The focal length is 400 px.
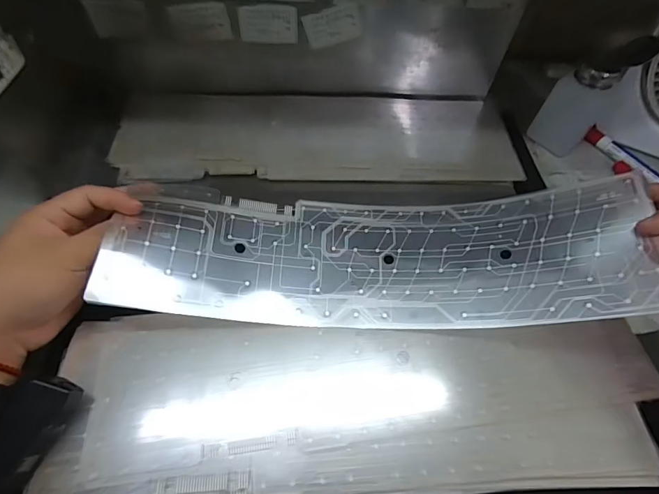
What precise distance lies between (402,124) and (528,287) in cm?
25.0

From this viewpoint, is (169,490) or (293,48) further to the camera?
(293,48)

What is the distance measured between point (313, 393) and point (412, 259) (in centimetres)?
13.5

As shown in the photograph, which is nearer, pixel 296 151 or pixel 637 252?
pixel 637 252

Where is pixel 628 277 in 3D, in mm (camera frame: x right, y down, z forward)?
(208, 21, 275)

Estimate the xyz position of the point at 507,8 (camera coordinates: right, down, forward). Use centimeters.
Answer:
(18.7, -25.2, 41.9)

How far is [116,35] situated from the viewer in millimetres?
427

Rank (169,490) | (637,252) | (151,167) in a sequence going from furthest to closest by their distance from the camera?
(151,167), (637,252), (169,490)

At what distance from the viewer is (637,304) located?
264 millimetres

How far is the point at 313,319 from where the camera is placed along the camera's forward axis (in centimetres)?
31.4

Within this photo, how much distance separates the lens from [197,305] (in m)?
0.30

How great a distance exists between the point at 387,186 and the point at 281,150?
0.12 metres

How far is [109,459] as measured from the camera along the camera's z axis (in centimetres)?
25.9

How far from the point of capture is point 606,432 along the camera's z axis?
11.26 inches

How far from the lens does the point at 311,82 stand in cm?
48.1

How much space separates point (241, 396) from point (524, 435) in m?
0.20

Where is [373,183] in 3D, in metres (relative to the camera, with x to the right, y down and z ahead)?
(0.046, -0.068, 0.424)

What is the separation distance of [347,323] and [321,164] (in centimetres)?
18.9

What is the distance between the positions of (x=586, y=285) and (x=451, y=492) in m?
0.17

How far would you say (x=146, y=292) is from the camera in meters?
0.29

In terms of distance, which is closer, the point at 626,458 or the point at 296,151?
the point at 626,458

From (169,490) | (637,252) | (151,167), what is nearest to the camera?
(169,490)

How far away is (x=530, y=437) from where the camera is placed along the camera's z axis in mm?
278
